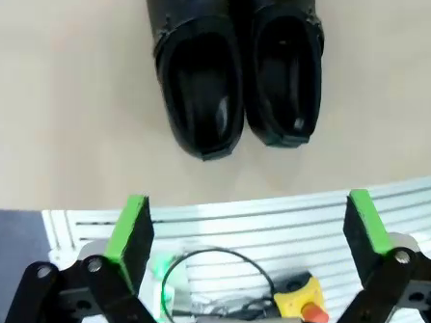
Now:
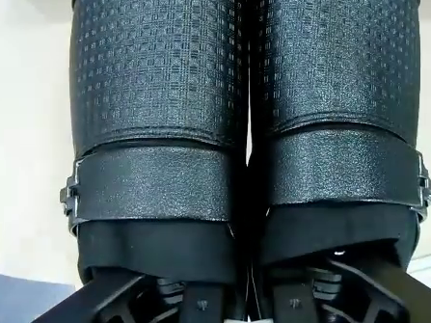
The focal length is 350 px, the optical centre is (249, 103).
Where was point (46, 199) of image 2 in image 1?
[8, 117]
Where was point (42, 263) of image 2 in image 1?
[5, 186]
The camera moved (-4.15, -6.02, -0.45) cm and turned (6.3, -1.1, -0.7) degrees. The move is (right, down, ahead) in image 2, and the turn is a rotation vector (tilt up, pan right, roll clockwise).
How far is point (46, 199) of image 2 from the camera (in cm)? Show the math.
Same point in image 1: (8, 117)
Lens distortion: too large to triangulate
Depth by eye ≈ 34.7 cm
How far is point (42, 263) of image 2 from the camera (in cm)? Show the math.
Same point in image 1: (5, 186)
Lens distortion: too large to triangulate
Depth by eye ≈ 34.7 cm
